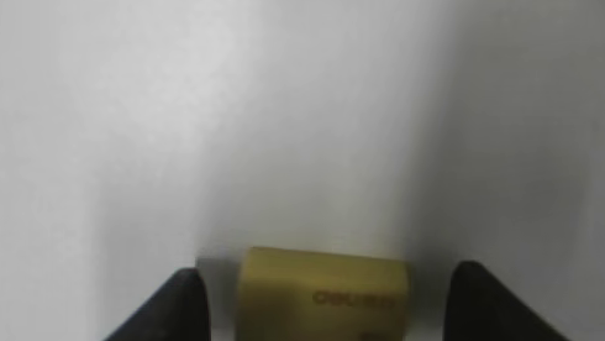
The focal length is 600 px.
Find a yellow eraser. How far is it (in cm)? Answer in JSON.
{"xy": [322, 313], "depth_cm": 10.9}
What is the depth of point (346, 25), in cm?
10.0
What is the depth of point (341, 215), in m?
0.112
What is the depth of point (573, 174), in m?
0.109
